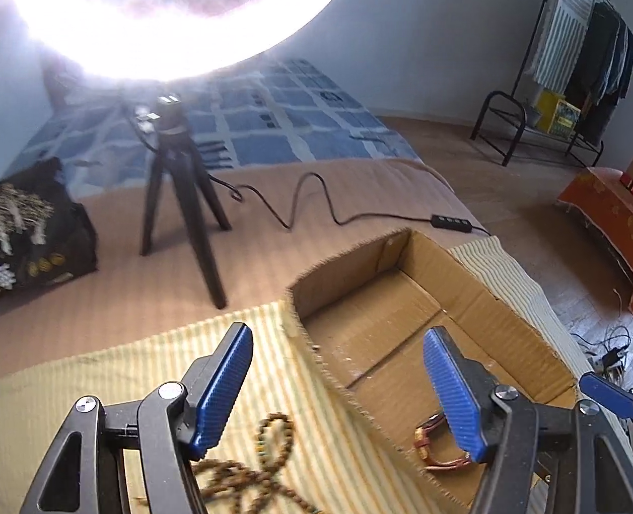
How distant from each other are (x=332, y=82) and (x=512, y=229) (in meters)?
0.906

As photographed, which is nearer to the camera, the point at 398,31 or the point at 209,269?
the point at 209,269

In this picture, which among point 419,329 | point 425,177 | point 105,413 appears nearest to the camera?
point 105,413

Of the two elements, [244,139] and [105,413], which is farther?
[244,139]

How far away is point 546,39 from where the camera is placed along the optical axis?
1.042 metres

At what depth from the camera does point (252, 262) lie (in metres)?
0.355

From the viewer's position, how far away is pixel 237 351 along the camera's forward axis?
105 mm

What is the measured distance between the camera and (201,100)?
72.8cm

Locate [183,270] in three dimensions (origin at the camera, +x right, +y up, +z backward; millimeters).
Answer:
(-153, -15, -332)

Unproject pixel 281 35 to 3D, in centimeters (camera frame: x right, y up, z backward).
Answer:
(-3.0, 17.0, -19.5)

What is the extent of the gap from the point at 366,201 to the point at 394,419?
0.316 meters

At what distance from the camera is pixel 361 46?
134.9 centimetres

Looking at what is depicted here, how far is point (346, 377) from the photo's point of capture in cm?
25.9

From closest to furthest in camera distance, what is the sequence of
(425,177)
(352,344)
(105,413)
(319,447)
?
1. (105,413)
2. (319,447)
3. (352,344)
4. (425,177)

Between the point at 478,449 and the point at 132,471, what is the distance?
10.11 inches

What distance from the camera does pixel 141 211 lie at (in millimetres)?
388

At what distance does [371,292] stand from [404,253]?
0.060m

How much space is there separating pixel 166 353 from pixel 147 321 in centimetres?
4.6

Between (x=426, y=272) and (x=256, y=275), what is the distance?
0.189 meters

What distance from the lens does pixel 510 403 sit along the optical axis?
0.215 ft

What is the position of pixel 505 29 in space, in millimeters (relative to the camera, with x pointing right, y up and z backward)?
(1218, 1500, -1347)

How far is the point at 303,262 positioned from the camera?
0.363 meters

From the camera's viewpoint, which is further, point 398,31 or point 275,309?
point 398,31
